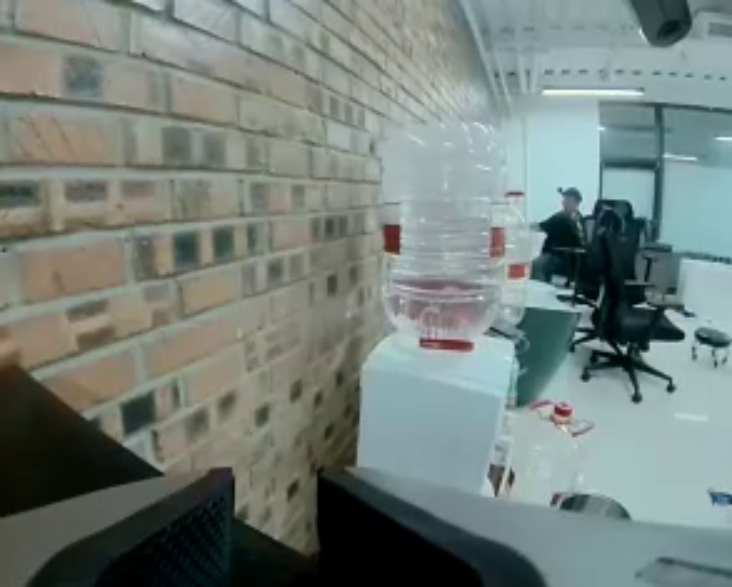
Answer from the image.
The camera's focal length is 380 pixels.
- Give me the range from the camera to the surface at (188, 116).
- 37.9 cm.
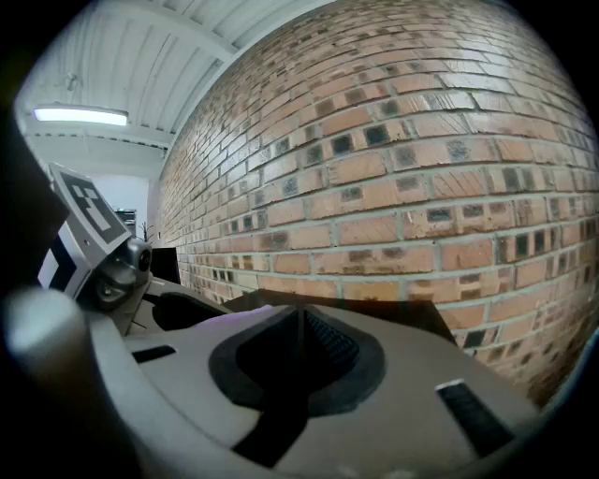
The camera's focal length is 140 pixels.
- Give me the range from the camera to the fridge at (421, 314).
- 15.3 cm.
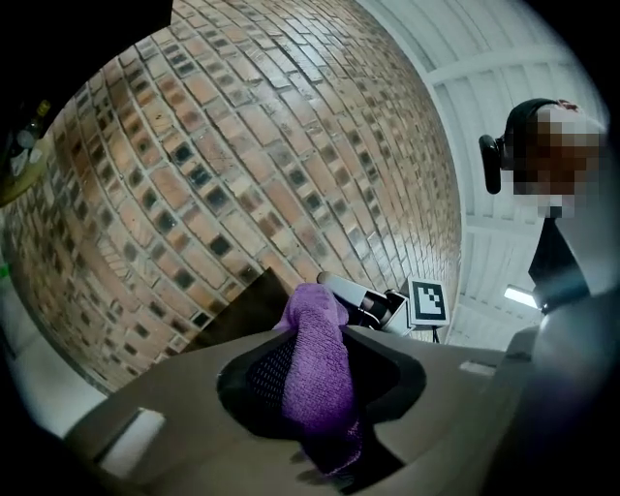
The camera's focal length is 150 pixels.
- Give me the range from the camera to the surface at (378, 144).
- 43.0 cm.
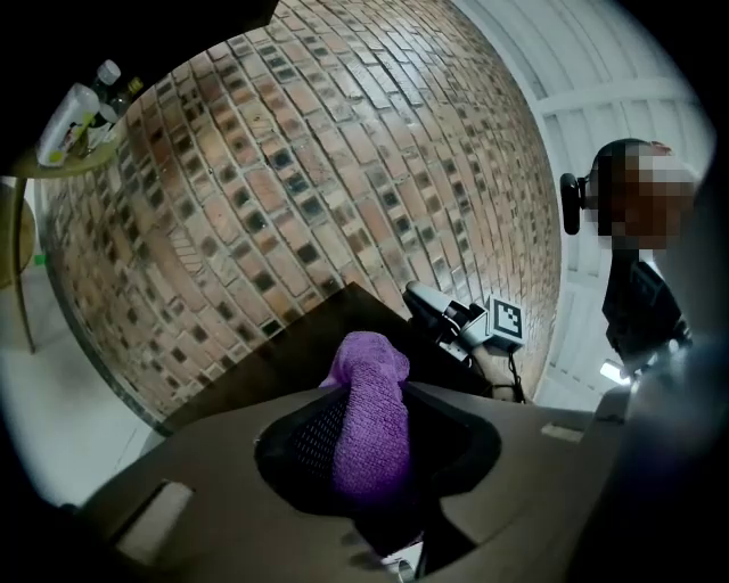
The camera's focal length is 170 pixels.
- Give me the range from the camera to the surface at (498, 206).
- 53.2 cm.
